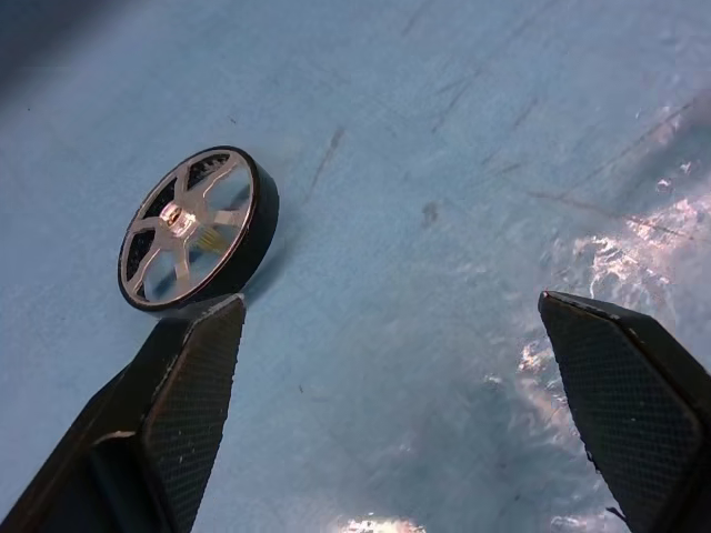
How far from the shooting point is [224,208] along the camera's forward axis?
0.624 feet

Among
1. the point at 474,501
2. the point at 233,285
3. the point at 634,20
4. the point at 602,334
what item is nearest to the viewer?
the point at 602,334

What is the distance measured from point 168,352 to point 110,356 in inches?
6.65

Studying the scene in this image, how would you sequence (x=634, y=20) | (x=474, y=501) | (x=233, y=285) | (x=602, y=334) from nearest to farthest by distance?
(x=602, y=334)
(x=474, y=501)
(x=233, y=285)
(x=634, y=20)

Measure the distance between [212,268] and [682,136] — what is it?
0.206 metres

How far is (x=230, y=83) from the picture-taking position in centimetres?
25.3

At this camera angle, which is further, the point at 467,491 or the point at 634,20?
the point at 634,20

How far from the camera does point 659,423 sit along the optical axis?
64 millimetres

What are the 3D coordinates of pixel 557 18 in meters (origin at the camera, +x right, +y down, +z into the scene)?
(0.105, -0.128, 0.219)

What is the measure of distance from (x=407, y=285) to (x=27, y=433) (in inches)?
7.66

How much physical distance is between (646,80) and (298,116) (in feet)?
0.552

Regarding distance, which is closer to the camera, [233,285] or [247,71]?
[233,285]

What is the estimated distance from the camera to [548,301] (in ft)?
0.329

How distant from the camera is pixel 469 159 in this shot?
202 millimetres

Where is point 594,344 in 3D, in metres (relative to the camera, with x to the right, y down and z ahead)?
(0.046, 0.014, 0.081)

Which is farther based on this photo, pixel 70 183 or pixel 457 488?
pixel 70 183

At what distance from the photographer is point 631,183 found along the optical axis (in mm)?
181

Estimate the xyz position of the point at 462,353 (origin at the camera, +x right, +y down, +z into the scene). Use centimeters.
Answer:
(4.4, 3.4, 17.3)

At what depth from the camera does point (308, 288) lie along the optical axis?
0.198 meters

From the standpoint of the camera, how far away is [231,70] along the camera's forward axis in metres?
0.257

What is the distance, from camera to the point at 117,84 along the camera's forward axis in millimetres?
276

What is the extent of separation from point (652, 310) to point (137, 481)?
17.6 cm

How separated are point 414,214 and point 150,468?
159 millimetres
